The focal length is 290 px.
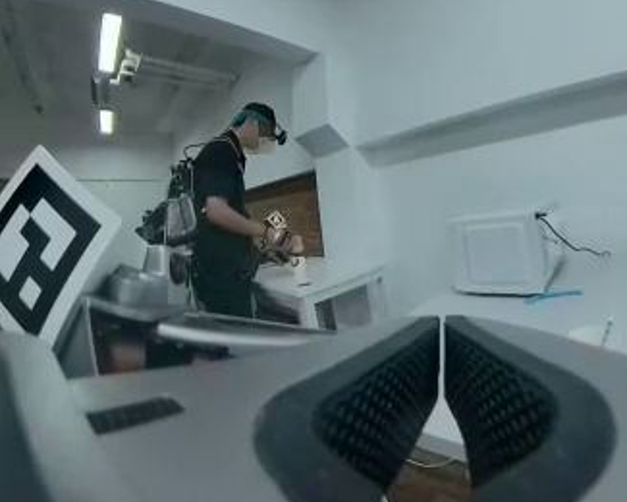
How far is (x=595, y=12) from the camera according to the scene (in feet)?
1.698

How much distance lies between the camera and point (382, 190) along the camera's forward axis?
5.987 feet

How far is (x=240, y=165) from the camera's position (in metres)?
1.614

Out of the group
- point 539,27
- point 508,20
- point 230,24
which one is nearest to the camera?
point 539,27

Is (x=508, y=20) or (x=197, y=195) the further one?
(x=197, y=195)

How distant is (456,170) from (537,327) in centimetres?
106.2

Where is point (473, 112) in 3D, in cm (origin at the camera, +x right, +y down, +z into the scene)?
(72.0, -64.0, 111.7)

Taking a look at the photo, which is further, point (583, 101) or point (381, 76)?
point (381, 76)

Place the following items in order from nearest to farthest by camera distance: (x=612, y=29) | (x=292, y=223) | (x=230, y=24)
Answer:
(x=612, y=29) < (x=230, y=24) < (x=292, y=223)

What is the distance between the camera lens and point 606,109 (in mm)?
680

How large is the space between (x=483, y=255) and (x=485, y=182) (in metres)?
0.689

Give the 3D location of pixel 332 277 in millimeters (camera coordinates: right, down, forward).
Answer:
(94, 132, 1547)

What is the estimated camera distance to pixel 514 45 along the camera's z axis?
0.847 meters

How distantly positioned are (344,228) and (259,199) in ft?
5.260

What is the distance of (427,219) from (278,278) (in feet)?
2.915

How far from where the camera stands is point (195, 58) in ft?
11.817

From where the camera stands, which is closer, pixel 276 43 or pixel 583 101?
pixel 583 101

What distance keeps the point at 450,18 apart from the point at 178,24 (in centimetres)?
151.6

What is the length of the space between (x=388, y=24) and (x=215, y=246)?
157.3cm

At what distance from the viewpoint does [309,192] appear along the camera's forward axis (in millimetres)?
2511

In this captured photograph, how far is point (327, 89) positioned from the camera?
1.670 meters

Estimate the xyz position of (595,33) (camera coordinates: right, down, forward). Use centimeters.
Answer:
(102.9, -82.1, 55.2)

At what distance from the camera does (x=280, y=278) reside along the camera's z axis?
1.684 meters
